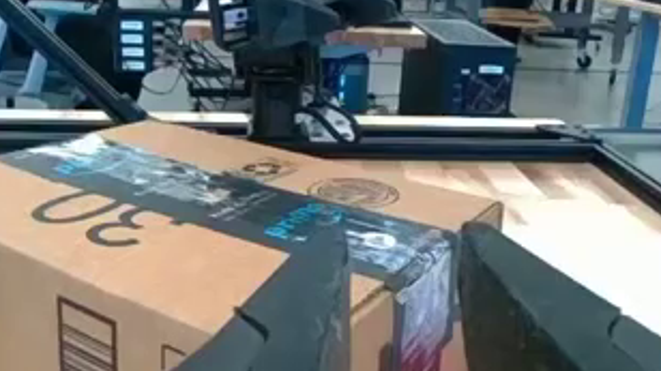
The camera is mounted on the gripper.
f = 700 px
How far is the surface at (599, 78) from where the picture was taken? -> The surface at (599, 78) sits about 438.1 cm away.
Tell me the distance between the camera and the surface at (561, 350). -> I'd say 6.7 cm.
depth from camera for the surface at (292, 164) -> The camera is 45.3 cm from the surface at (292, 164).
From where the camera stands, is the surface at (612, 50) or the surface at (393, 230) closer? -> Should be the surface at (393, 230).
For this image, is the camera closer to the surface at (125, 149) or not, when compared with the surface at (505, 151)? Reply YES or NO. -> YES.
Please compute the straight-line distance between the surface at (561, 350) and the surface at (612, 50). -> Straight line: 506.7 cm.
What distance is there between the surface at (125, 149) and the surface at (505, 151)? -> Straight line: 47.9 cm.
